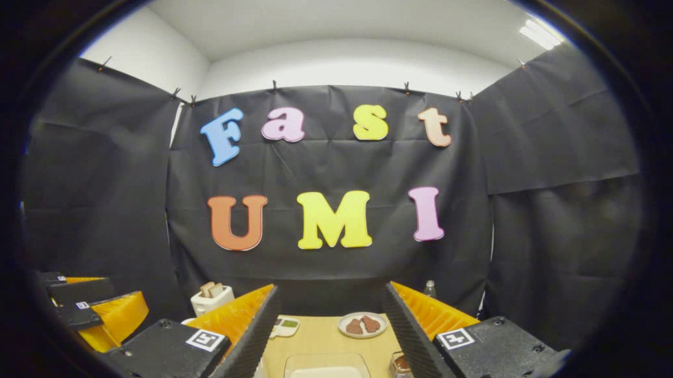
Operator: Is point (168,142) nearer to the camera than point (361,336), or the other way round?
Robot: Point (361,336).
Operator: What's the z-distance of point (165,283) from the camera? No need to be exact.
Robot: Approx. 27 inches.
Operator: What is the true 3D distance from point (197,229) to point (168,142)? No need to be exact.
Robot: Approx. 22 inches.
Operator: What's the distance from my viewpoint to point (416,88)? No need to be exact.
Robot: Approx. 52 inches.
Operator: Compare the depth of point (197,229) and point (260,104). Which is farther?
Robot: Point (260,104).
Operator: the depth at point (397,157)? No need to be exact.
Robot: Approx. 43 inches.
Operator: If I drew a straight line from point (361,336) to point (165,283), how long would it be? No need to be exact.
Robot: Approx. 39 inches.
